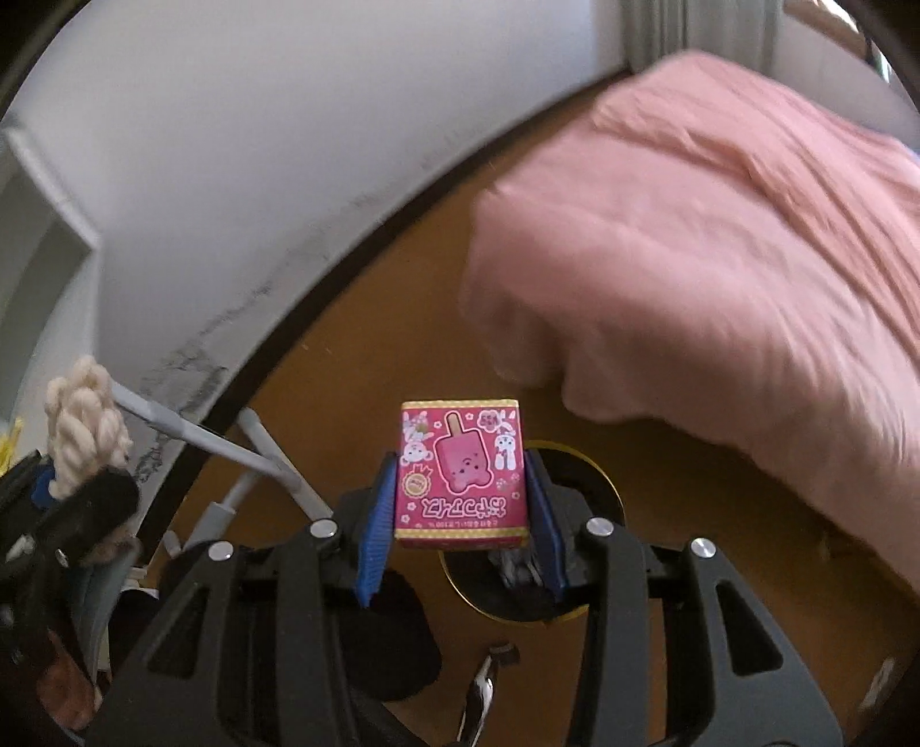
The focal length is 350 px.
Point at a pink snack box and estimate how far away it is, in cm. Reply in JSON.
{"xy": [460, 474], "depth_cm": 10.4}
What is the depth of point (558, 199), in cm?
39.5
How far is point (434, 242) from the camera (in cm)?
102.2
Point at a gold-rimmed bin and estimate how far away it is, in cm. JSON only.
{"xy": [598, 476], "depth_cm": 41.8}
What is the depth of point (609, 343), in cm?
33.5
